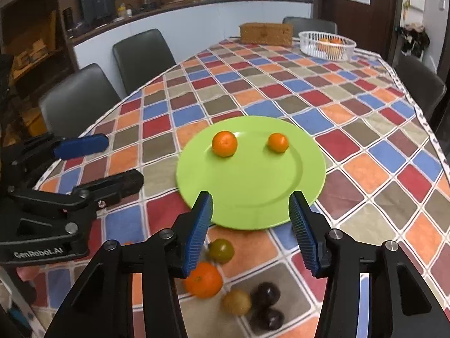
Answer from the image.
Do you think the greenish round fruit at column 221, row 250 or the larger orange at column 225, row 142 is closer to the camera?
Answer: the greenish round fruit
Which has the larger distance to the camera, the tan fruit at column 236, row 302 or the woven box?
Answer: the woven box
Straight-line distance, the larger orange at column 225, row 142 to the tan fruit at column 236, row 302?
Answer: approximately 221 millimeters
